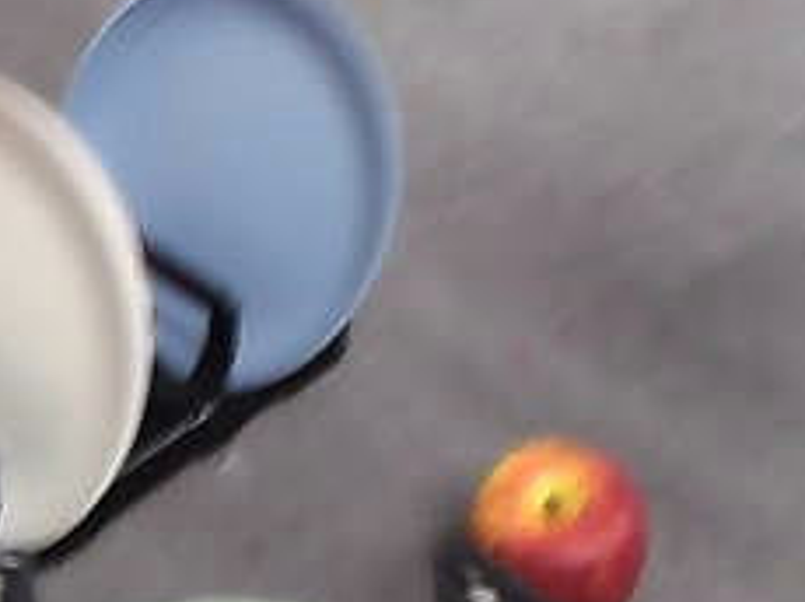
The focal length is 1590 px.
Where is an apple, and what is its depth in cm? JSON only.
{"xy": [558, 516], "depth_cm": 63.1}
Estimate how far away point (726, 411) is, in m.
0.752
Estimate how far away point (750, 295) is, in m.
0.815
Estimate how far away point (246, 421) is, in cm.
74.4
